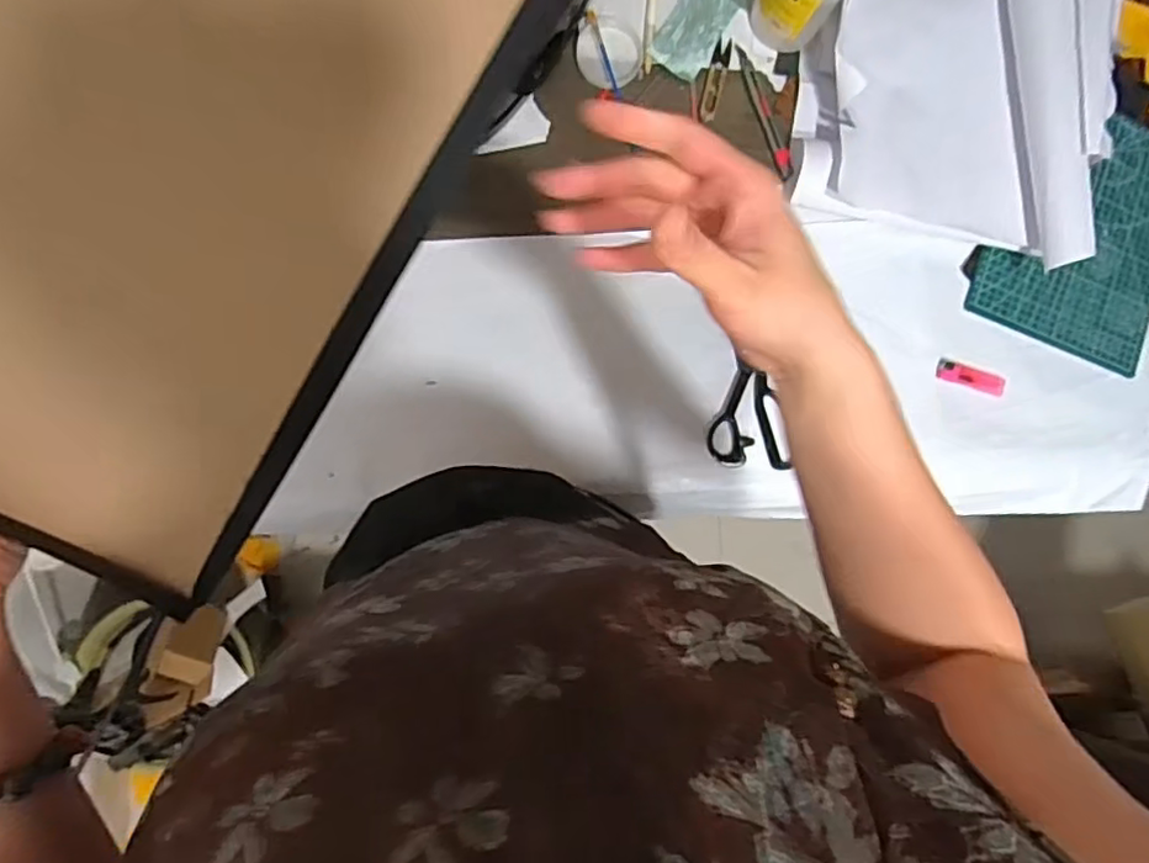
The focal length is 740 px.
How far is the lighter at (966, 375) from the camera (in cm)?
81.8
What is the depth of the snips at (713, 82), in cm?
81.7
